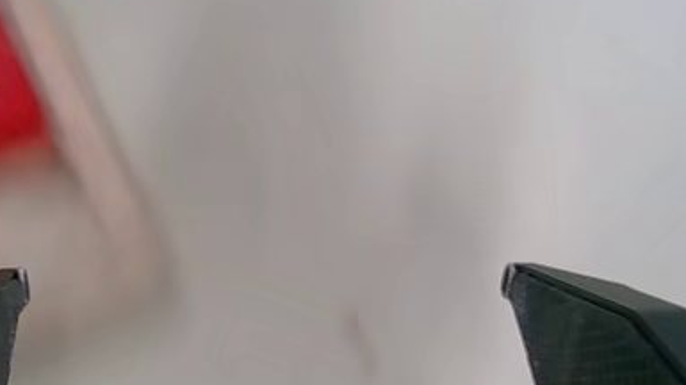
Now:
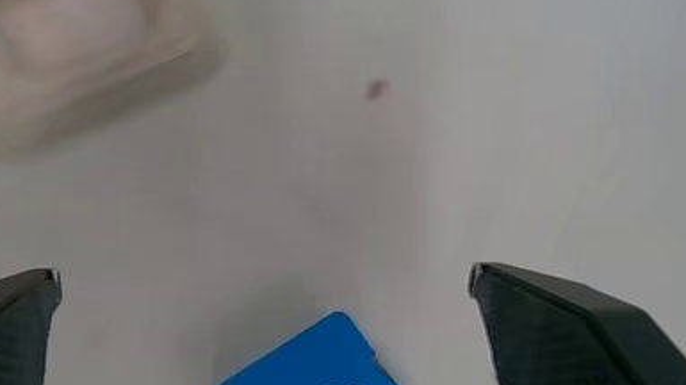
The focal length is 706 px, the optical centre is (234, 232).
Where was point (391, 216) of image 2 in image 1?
out of view
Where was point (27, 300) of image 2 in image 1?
on the gripper
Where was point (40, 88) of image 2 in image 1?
out of view
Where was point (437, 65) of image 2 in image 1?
[410, 282]
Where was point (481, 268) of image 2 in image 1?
on the gripper
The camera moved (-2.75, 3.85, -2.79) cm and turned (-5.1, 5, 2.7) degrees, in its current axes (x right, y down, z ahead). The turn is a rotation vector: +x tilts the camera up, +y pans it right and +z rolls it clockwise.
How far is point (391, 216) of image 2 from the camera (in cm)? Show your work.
In image 1: out of view, so can't triangulate
Estimated depth ≈ 16.2 cm
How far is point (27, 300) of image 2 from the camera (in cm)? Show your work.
In image 1: it moves with the camera, so can't triangulate
Estimated depth ≈ 8.8 cm
